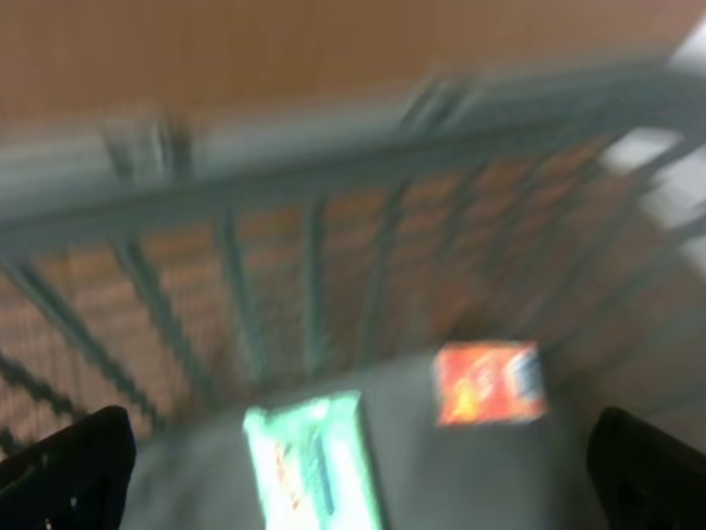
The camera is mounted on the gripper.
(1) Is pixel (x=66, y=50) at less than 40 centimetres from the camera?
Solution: Yep
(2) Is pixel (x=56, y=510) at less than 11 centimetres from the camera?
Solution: Yep
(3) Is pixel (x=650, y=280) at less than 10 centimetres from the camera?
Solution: Nope
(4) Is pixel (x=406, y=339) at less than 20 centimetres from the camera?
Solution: Nope
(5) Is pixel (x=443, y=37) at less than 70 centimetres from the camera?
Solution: Yep
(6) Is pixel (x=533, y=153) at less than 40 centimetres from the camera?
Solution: Yep
